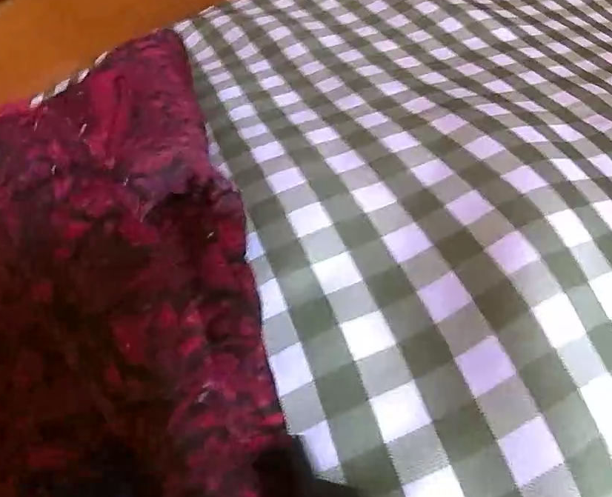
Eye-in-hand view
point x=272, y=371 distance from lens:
14 centimetres.
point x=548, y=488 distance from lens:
10 centimetres.
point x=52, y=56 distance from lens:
42 centimetres.
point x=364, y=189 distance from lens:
19 centimetres.
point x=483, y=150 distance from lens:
19 centimetres.
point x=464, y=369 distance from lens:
13 centimetres.
